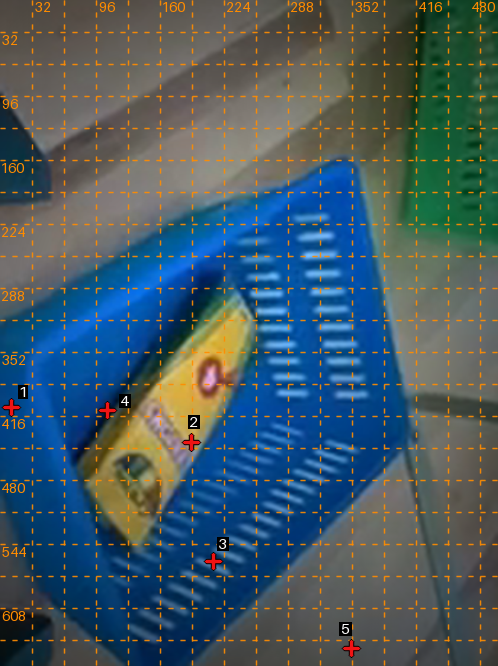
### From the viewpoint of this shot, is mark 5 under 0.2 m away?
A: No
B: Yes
A: No

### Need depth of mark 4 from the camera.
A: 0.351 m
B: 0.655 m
A: 0.351 m

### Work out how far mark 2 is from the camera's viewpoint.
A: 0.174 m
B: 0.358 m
B: 0.358 m

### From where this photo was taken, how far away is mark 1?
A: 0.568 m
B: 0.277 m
B: 0.277 m

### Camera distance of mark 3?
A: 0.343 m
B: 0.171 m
A: 0.343 m

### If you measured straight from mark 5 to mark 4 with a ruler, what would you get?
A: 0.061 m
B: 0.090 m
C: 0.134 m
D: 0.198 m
D: 0.198 m

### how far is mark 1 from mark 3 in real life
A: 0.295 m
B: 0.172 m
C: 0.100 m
C: 0.100 m

